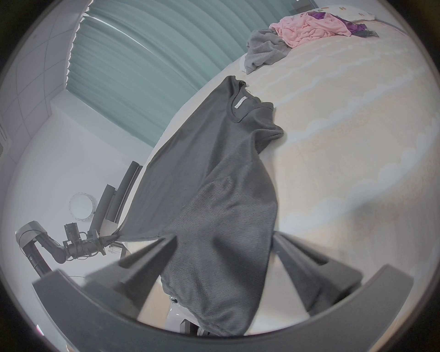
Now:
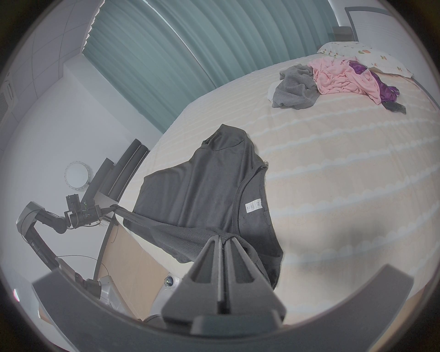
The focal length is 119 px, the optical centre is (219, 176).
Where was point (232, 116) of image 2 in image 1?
hidden
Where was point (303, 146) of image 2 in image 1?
[285, 79]
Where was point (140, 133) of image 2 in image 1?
[136, 154]
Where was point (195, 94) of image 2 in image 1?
[180, 104]
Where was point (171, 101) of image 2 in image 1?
[159, 116]
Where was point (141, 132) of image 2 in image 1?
[136, 153]
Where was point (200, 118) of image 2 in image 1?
[184, 116]
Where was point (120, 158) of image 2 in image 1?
[121, 182]
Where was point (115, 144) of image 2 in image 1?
[113, 170]
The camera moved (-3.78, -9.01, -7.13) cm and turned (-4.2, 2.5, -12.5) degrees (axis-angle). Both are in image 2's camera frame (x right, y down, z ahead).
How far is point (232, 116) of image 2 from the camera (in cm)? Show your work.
Match in image 1: hidden, so can't triangulate
Depth by eye ≈ 47.2 cm
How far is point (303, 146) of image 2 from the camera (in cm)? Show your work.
Match in image 1: (285, 79)
Lens distortion: too large to triangulate
Depth by eye ≈ 22.5 cm
